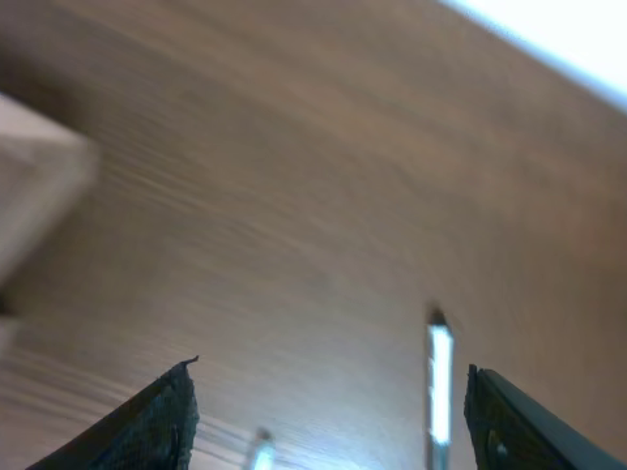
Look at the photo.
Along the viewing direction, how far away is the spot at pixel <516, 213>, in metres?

0.370

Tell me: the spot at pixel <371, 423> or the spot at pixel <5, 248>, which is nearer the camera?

spot at pixel <5, 248>

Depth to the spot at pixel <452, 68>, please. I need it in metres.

0.357

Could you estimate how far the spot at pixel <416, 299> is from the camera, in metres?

0.355

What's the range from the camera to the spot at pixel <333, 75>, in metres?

0.339

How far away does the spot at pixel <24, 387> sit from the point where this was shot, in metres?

0.307

